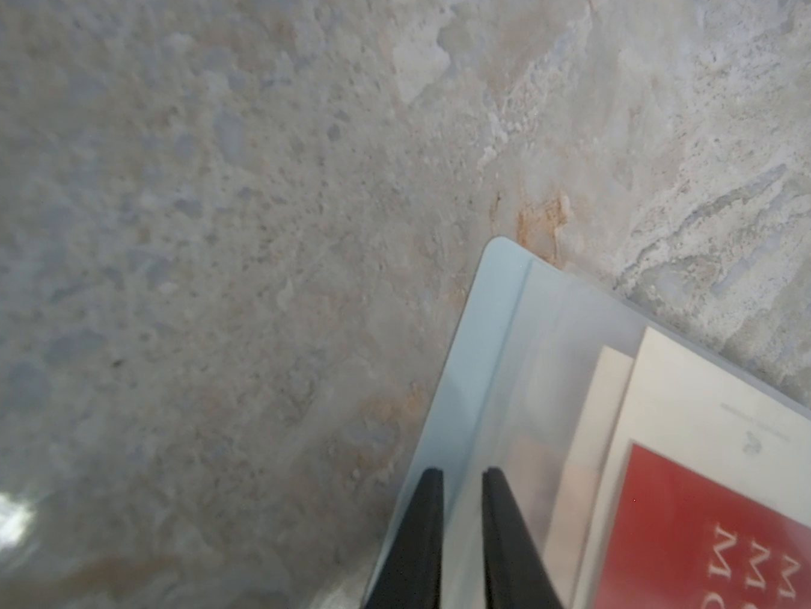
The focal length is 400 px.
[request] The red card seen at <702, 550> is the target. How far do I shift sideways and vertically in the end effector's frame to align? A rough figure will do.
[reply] 8 centimeters right, 5 centimeters down
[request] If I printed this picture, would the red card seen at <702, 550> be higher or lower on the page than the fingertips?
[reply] lower
